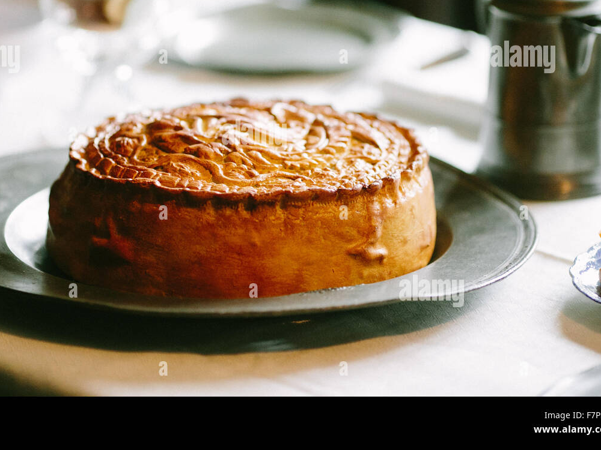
The pewter tankard — depth in meters?
Answer: Approx. 0.986 m.
What's the distance from my viewpoint to the golden pie crust in meters?
Answer: Approx. 0.826 m.
Distance of the pewter plate near [24, 257] from the lens in meters?
Answer: Approx. 0.904 m.
I want to know how far the decorative pastry top near [251, 152] is from the camera. Measure in meters.
Answer: Approx. 0.892 m.
wondering how long the decorative pastry top near [251, 152] is
Measure in meters.
Answer: Approx. 0.238 m.
How long is the golden pie crust in actual size in meters?
Answer: Approx. 0.241 m.
